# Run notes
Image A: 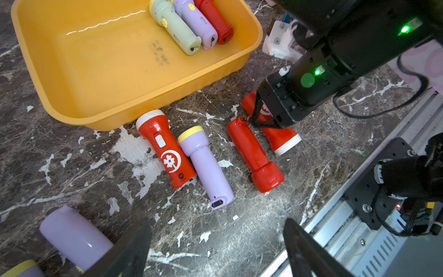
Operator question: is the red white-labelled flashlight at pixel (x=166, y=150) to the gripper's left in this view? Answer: yep
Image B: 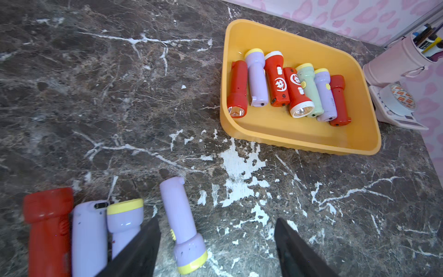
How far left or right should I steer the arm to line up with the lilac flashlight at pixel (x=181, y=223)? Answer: left: 5.1 cm
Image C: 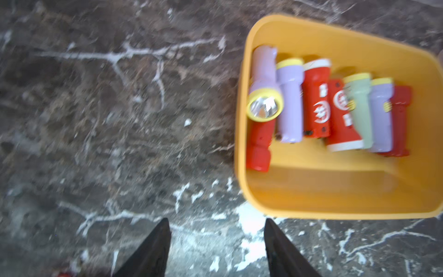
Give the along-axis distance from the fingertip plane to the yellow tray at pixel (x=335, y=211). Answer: 8.4 cm
